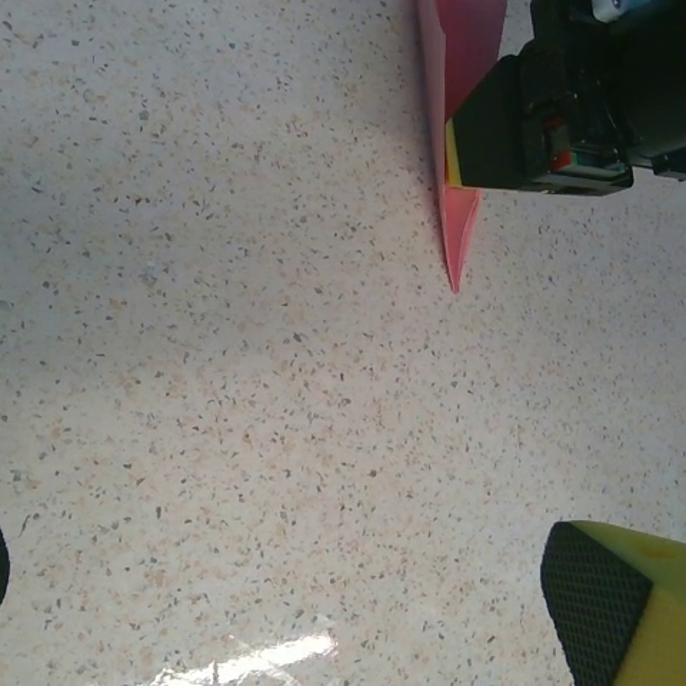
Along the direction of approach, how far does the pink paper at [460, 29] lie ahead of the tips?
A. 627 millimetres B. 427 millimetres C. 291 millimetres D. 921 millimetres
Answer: C
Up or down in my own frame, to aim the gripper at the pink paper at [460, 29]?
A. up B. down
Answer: A
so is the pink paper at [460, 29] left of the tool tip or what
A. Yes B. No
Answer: B
